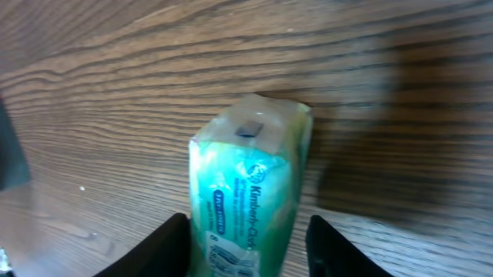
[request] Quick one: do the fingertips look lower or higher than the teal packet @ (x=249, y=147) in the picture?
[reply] lower
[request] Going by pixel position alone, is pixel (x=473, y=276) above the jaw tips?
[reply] no
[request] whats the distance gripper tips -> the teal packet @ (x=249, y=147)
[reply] 0.043 metres
